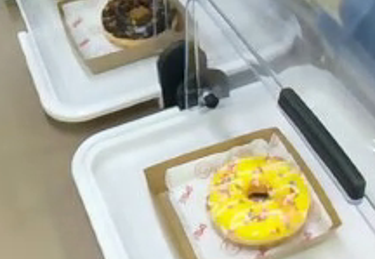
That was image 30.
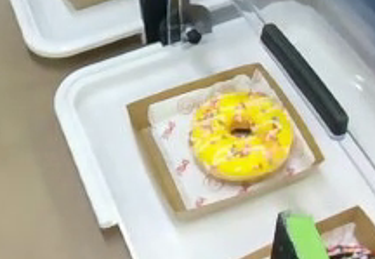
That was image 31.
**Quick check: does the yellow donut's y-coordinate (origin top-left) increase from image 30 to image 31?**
No.

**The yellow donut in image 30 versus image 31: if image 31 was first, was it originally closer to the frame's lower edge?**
No.

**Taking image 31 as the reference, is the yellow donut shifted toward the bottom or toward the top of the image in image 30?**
Toward the bottom.

